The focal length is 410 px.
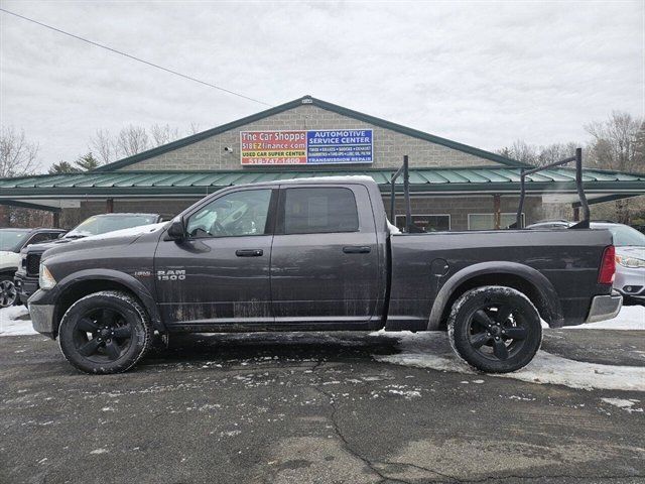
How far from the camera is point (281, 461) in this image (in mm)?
2447

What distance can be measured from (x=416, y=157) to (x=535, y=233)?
38.3 feet

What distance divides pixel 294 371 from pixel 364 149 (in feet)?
39.8

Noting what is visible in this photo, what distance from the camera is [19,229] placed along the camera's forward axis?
9.60 metres

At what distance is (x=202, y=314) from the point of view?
405 cm

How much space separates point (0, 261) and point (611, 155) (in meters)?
52.4

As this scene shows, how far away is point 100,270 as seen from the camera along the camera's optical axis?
4020 millimetres

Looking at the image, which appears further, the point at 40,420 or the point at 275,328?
the point at 275,328

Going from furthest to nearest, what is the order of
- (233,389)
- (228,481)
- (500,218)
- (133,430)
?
(500,218), (233,389), (133,430), (228,481)

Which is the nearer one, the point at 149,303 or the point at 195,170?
the point at 149,303

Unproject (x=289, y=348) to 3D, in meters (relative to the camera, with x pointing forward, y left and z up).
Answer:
(4.90, 0.39, -1.28)

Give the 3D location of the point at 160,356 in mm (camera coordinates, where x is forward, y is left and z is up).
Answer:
(4727, 1872, -1324)

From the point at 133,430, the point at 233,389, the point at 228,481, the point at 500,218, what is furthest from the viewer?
the point at 500,218

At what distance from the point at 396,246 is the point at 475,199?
1170 centimetres

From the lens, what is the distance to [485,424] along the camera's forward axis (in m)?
2.89

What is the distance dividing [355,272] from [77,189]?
1152 centimetres

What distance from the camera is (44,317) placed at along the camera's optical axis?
4.09m

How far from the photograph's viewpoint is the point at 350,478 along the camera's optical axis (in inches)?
88.9

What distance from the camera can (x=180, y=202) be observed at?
1471 centimetres

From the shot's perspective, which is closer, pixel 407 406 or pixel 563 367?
pixel 407 406

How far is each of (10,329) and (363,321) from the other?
618 cm

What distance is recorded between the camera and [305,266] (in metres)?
3.97

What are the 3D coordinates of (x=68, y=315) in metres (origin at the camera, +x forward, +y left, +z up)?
(3.98, 2.48, -0.71)
